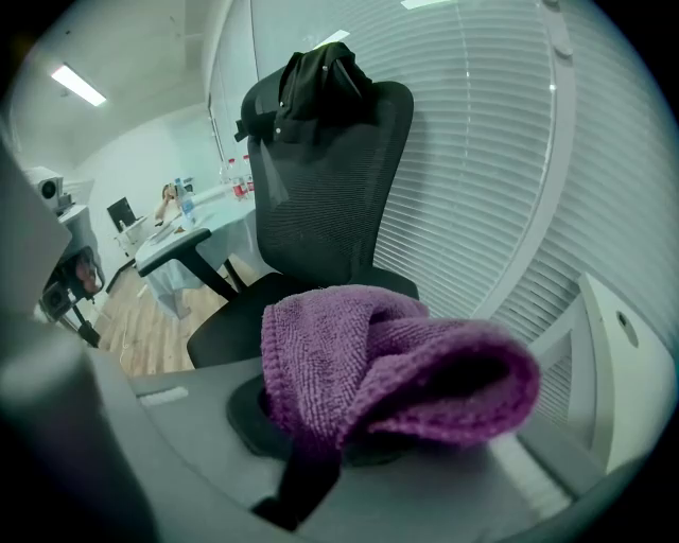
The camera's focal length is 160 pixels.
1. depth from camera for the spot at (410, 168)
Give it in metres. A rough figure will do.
~0.34 m.
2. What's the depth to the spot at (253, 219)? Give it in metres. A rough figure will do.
~0.58 m.
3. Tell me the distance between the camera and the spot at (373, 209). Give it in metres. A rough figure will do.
~0.33 m.
